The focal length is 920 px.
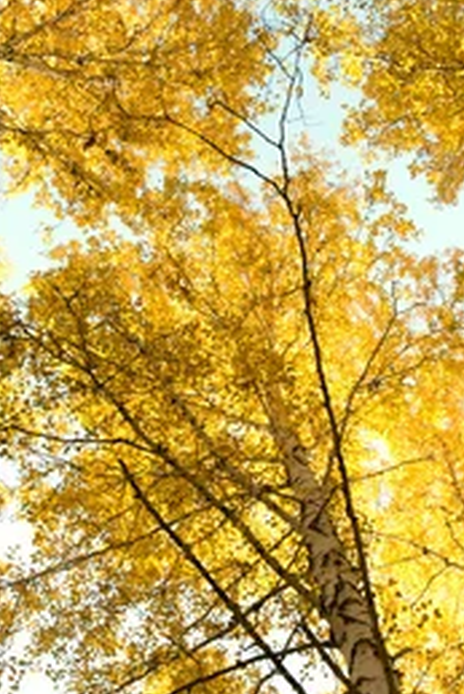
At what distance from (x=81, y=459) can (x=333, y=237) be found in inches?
93.4

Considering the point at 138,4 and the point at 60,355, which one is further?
the point at 138,4

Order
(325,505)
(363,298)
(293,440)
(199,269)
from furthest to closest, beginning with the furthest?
(363,298) > (199,269) > (293,440) > (325,505)

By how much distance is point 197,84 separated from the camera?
6.06 m

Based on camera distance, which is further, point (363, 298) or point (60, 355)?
point (363, 298)

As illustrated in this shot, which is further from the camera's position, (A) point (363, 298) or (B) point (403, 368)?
(A) point (363, 298)

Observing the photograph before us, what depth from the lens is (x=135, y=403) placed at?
13.4 feet

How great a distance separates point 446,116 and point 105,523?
344 cm

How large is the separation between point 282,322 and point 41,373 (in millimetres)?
2866

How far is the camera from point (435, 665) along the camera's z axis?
20.5 ft

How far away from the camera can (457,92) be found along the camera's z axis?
582cm

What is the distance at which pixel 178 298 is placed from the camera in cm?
571

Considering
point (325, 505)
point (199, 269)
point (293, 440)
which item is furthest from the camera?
point (199, 269)

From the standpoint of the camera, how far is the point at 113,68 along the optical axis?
20.5 feet

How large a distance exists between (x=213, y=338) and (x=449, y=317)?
1.54 meters

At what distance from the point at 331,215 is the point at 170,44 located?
1.61 meters

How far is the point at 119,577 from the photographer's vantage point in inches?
193

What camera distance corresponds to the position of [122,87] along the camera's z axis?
6.47 metres

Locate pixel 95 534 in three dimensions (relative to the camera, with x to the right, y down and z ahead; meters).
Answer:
(-0.73, 1.00, 4.97)

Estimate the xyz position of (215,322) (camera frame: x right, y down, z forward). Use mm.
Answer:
(-81, -128, 4770)

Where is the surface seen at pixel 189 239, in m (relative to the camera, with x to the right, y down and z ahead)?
(-0.29, -0.73, 6.26)

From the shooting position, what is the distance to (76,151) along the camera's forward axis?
6.40 m

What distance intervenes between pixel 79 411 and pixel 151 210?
7.96 ft
